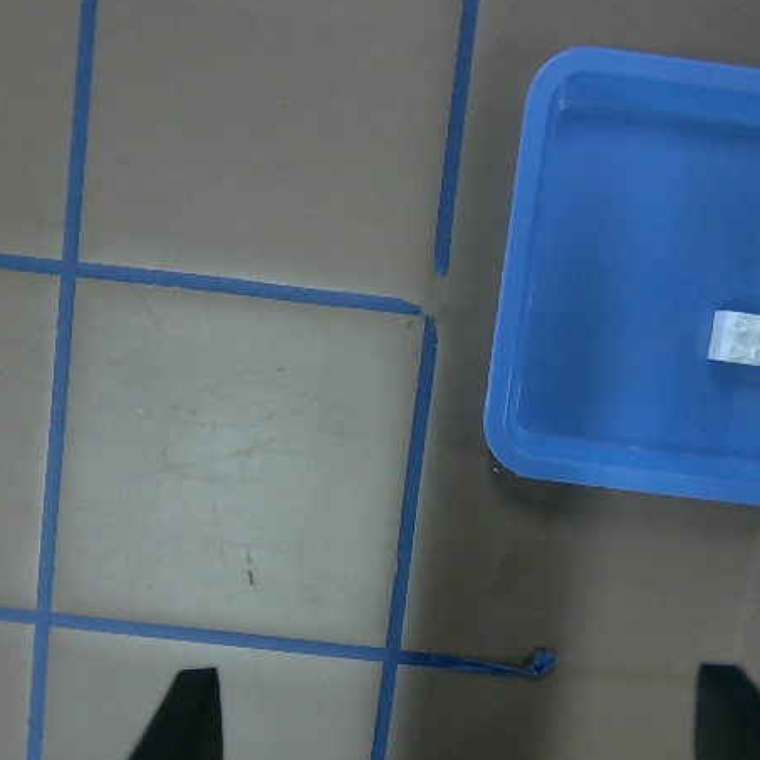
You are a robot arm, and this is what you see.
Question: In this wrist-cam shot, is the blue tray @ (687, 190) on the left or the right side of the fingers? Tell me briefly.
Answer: My answer: right.

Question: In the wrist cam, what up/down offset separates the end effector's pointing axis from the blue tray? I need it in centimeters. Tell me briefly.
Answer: Around 15.4 centimeters up, I think.

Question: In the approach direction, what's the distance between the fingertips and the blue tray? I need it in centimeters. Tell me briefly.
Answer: 36.1 centimeters forward.

